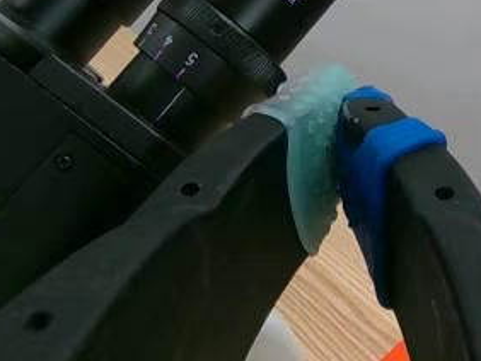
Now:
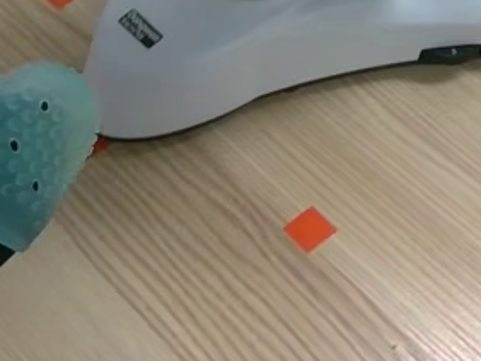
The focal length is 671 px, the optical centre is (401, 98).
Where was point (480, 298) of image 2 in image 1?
out of view
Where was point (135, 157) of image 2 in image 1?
out of view
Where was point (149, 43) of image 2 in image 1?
out of view
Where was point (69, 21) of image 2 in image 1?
out of view
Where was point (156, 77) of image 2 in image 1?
out of view
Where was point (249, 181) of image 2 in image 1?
out of view
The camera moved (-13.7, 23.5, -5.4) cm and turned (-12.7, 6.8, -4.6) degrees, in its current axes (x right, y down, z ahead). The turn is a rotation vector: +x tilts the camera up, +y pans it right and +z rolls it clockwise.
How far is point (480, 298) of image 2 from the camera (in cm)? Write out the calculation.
Match in image 1: out of view, so can't triangulate
Depth ~ 33.4 cm
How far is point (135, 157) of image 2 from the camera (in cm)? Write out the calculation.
Match in image 1: out of view, so can't triangulate
Depth ~ 34.4 cm
